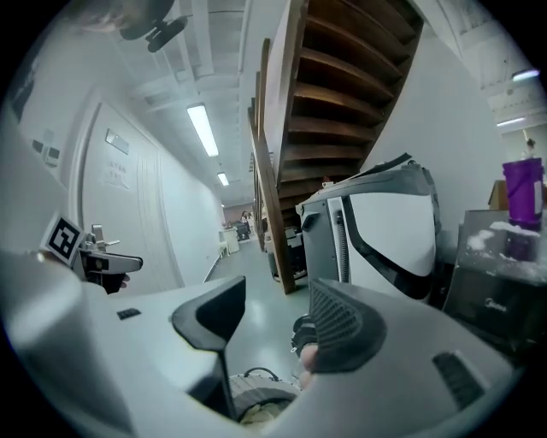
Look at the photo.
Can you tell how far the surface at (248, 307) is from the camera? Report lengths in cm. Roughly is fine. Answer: 128 centimeters
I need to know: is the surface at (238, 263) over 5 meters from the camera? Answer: nope
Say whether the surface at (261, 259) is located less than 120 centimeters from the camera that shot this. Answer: nope
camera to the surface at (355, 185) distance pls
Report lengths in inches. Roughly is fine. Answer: 17 inches
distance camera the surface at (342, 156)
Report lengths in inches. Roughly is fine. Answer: 52 inches
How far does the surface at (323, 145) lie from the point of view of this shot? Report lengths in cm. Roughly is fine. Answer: 124 centimeters
